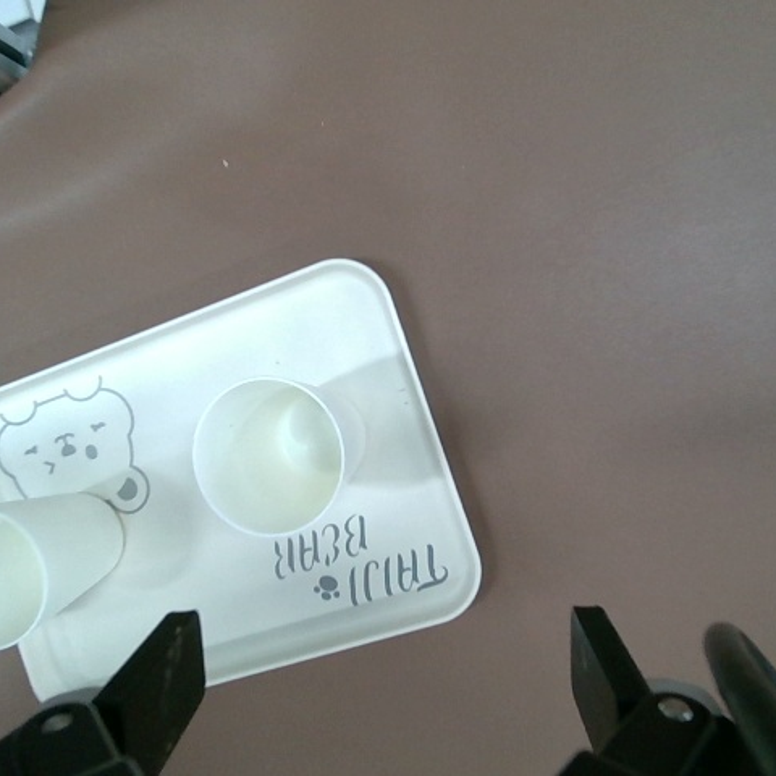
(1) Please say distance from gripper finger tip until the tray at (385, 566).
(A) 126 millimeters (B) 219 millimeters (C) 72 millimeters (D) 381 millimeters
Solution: B
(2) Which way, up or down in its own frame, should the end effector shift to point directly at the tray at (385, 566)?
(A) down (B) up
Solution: A
